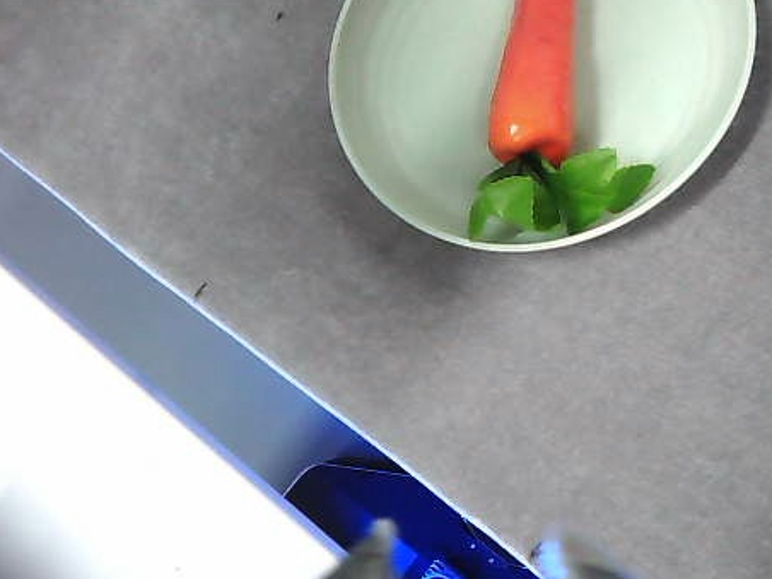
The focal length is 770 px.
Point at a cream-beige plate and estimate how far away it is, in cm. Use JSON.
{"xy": [661, 69], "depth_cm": 36.6}
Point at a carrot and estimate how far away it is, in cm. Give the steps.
Location: (533, 94)
Edge pixels: (498, 77), (573, 78)
Apparent span = √((573 − 498)² + (78 − 77)²) = 75 px
Real span ≈ 3.4 cm
Distance from the camera = focal length × real span ÷ apparent span = 770 × 3.4 ÷ 75 = 34.9 cm
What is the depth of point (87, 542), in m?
0.386
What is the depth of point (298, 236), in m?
0.393
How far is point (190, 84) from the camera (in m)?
0.425
